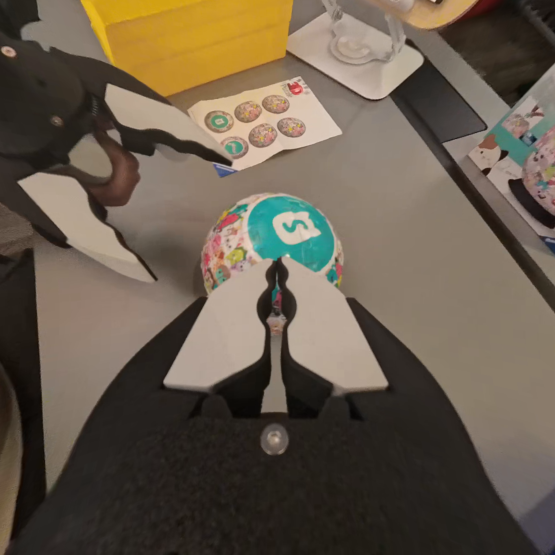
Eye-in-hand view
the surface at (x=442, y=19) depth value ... 0.27 m
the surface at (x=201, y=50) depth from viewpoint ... 0.35 m
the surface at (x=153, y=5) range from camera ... 0.42 m
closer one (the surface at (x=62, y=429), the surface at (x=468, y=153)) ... the surface at (x=62, y=429)
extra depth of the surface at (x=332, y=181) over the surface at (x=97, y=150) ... 0.17 m
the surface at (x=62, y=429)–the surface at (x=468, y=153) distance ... 0.63 m
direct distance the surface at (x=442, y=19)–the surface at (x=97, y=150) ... 0.39 m
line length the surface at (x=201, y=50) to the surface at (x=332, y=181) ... 0.28 m
